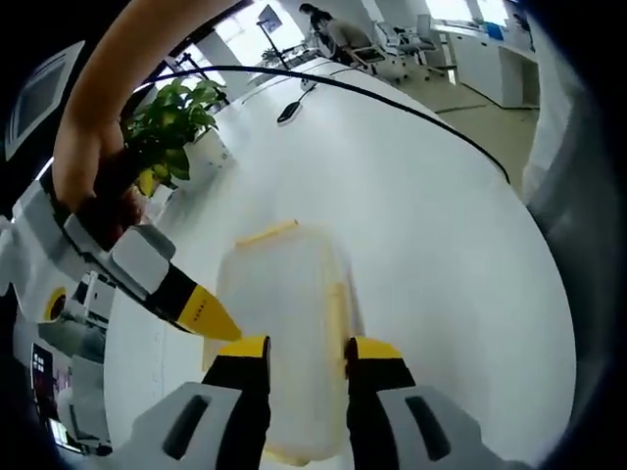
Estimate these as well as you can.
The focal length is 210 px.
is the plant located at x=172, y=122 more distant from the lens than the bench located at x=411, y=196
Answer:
yes
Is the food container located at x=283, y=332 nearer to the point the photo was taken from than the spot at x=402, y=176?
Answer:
yes
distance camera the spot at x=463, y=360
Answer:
about 11.3 cm
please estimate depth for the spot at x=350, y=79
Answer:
about 51.2 cm
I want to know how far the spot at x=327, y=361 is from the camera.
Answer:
about 16.0 cm
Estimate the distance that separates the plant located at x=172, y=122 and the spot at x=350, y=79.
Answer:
about 54.1 cm
